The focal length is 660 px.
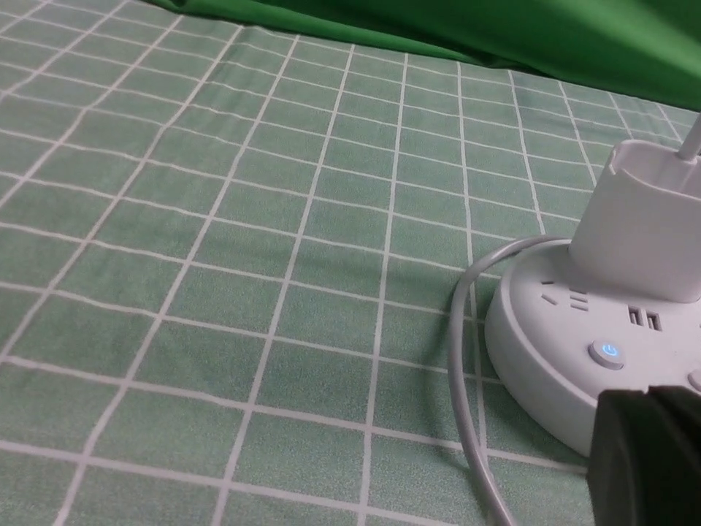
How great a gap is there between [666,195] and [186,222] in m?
0.240

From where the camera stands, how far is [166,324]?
0.301 m

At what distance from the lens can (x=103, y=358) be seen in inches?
11.06

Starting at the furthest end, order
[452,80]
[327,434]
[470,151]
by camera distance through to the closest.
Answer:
[452,80], [470,151], [327,434]

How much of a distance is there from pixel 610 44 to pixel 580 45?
2.6 centimetres

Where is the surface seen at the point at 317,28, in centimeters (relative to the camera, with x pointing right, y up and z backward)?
(-2.9, 21.0, -59.7)

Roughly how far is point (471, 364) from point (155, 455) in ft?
0.470

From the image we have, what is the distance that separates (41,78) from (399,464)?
1.189ft

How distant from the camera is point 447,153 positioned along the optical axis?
47.0 centimetres

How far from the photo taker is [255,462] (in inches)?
9.89

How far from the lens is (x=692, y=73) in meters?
0.592

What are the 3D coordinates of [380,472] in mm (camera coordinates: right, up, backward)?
(12, -81, -255)

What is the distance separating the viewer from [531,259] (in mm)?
330

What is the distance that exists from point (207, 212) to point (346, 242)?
7.8 cm

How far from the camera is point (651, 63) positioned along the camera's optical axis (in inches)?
23.35

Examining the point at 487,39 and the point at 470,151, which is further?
the point at 487,39

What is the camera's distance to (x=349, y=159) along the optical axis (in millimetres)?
440

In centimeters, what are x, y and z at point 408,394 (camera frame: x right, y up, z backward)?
(2.6, -5.8, -28.8)

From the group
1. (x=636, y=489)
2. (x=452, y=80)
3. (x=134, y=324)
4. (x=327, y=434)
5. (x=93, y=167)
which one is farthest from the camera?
(x=452, y=80)

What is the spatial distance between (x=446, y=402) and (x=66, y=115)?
301mm

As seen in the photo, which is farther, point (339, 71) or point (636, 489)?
point (339, 71)

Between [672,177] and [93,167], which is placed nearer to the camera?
[672,177]

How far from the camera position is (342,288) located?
33.7 centimetres
